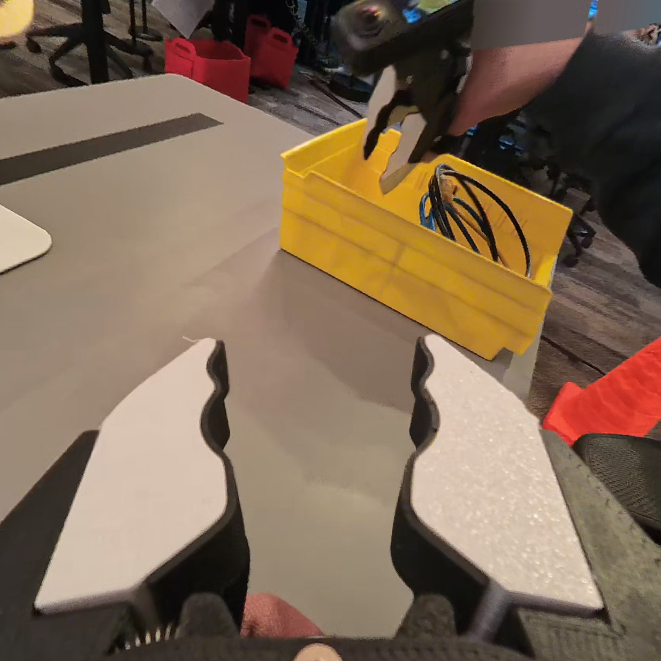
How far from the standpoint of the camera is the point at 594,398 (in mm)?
1352

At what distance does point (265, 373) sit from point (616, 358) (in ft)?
6.491

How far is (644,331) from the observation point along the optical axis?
6.945 ft

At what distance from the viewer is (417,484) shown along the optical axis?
0.075 metres

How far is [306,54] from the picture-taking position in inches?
159.07

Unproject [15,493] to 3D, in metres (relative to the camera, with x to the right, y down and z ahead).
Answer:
(-0.187, 0.098, 0.241)

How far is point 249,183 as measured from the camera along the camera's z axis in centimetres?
60.5

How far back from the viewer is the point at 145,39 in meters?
3.393

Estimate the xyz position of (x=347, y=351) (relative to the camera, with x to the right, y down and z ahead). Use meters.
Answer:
(0.015, 0.024, 0.407)

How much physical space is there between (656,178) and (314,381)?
0.317 metres

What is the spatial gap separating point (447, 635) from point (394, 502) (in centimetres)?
26.6

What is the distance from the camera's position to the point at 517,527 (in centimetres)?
6.7

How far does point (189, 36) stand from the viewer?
3316 mm

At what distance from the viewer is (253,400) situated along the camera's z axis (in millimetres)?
336

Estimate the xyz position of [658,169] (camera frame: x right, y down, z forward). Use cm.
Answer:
(25.7, -12.2, 36.1)

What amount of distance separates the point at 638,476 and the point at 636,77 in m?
0.292

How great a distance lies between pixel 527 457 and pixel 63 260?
436 mm
